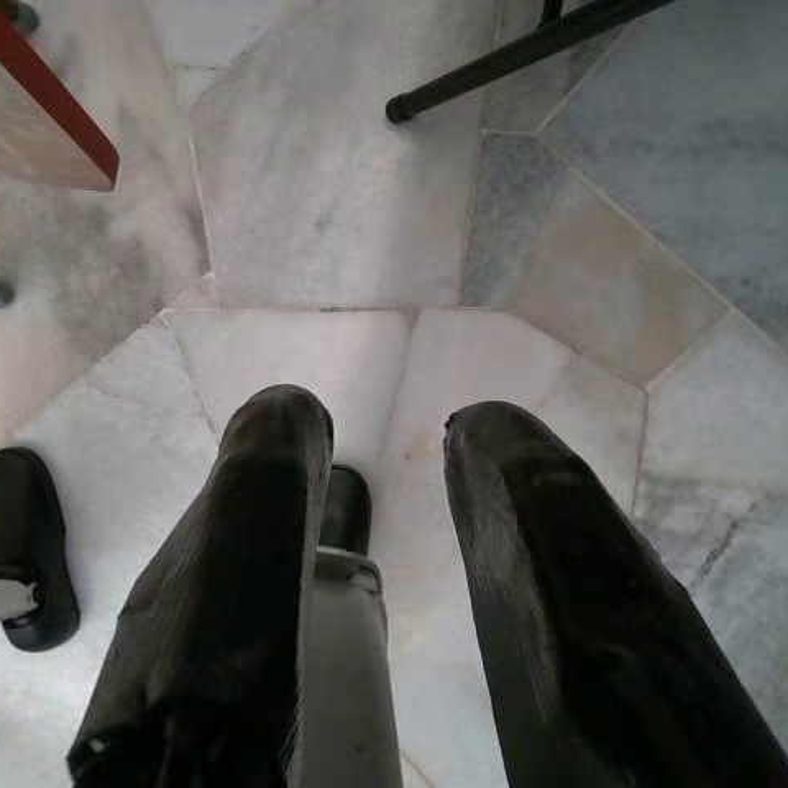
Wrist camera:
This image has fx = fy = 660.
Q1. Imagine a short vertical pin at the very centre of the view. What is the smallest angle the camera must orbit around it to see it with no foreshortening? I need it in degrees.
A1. 87

